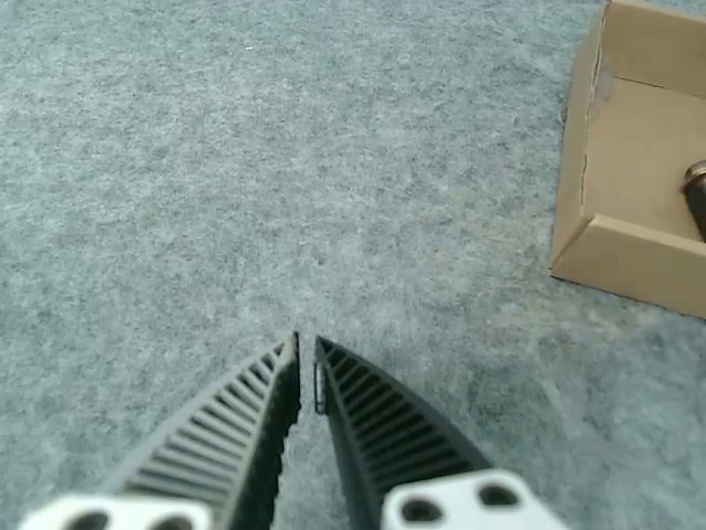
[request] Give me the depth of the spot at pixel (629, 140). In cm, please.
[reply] around 27.0 centimeters
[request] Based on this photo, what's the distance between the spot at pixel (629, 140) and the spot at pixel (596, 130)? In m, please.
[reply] around 0.018 meters
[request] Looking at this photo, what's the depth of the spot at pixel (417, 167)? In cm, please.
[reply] around 25.8 centimeters
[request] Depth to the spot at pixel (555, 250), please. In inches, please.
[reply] around 8.8 inches
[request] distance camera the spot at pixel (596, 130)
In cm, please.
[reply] around 27.4 centimeters
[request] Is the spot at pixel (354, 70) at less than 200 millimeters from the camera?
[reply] no
